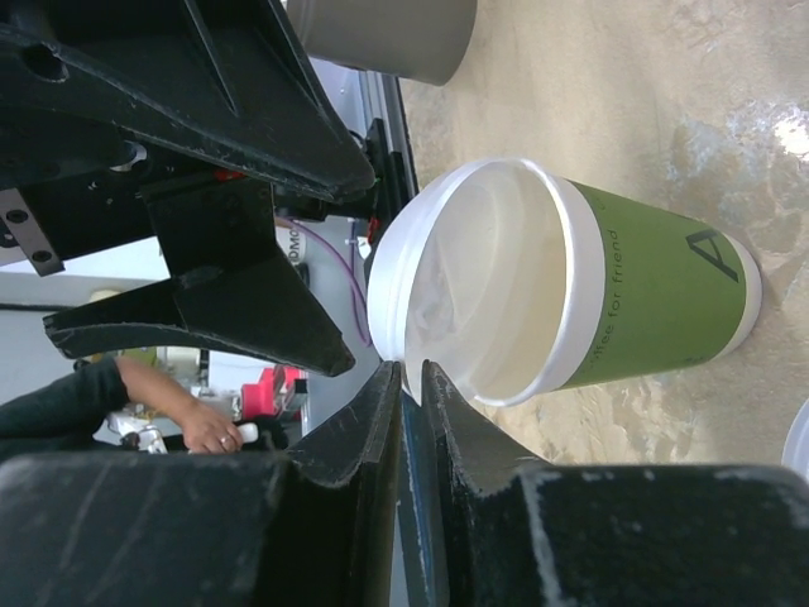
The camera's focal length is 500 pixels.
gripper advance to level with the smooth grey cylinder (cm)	36
